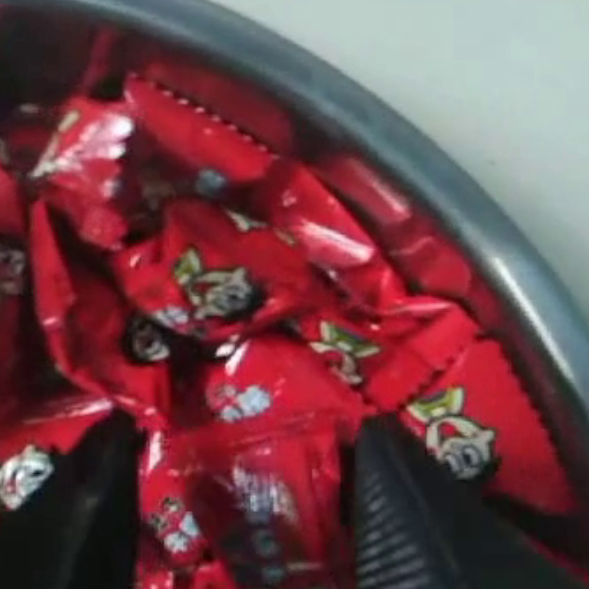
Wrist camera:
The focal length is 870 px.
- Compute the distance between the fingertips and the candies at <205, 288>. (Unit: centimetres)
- 3.0 cm
